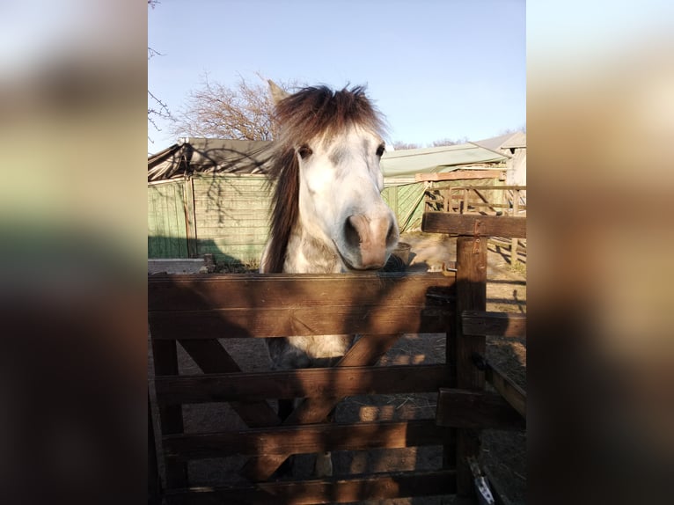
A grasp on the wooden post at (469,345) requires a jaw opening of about 0.12 meters.
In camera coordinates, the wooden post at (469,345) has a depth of 1.40 meters.
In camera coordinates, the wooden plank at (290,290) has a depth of 1.36 meters.
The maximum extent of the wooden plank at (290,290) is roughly 1.03 meters.
